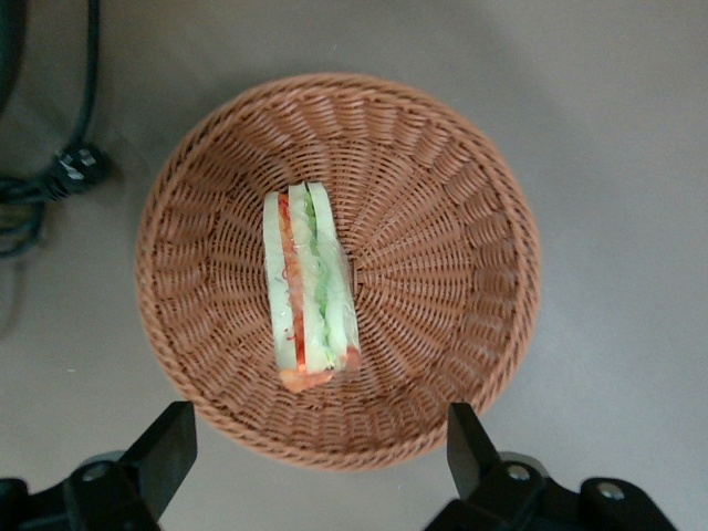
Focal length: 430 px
<question>which way from the gripper is the basket @ (465, 220) in the image, left or right?
A) right
B) left</question>
<answer>A</answer>
<question>If we want the gripper farther from the sandwich @ (308, 290), do we nudge it right or left?
A) left
B) right</question>
<answer>B</answer>
<question>Approaching the sandwich @ (308, 290): gripper up or down in frame?
A) down
B) up</question>
<answer>B</answer>
